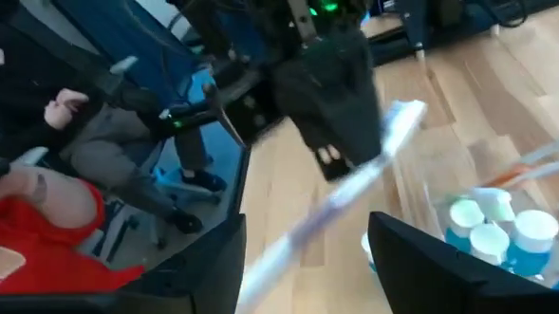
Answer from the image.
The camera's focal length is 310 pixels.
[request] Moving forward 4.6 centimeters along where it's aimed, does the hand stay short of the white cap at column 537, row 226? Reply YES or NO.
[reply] YES
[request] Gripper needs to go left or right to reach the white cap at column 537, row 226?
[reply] From what I can see, right.
